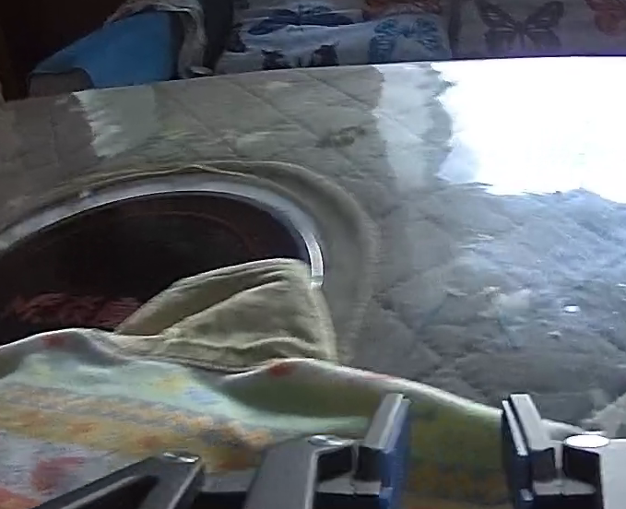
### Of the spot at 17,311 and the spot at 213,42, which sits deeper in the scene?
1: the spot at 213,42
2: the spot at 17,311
1

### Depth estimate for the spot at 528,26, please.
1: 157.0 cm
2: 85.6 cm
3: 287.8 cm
1

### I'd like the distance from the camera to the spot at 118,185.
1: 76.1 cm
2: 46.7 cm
2

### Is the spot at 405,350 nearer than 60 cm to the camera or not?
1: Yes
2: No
1

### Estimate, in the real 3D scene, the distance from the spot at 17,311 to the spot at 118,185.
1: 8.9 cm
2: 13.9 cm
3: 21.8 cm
2

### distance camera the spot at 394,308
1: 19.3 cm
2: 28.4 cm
2

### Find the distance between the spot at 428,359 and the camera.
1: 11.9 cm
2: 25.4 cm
2

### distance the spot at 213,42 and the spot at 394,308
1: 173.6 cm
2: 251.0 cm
1

